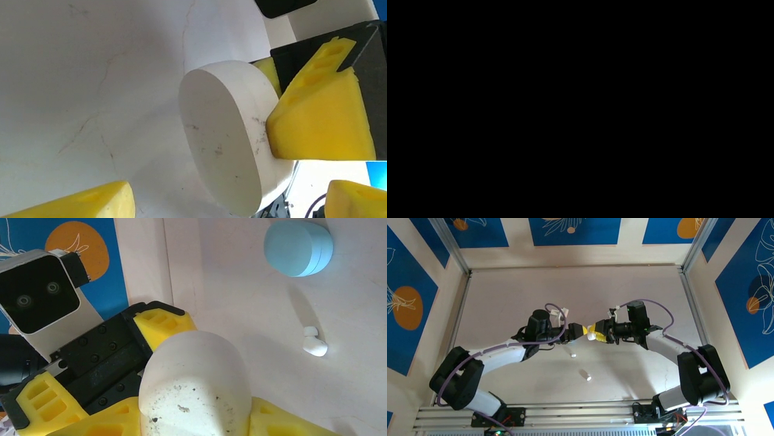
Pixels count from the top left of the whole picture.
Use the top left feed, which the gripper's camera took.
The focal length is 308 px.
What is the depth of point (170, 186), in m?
0.29
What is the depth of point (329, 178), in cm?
73.0
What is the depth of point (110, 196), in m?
0.08
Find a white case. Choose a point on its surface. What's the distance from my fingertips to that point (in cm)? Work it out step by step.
Where the fingertips would meet: pixel (229, 195), depth ≈ 9.4 cm
White case: pixel (224, 137), depth ≈ 10.9 cm
Ahead = object depth - fingertip depth = 10.9 - 9.4 = 1.5 cm
Right of the fingertips ≈ -0.2 cm
Down from the fingertips ≈ -1.5 cm
Distance = √(ahead² + right² + down²) = √(1.5² + (-0.2)² + (-1.5)²) = 2.1 cm
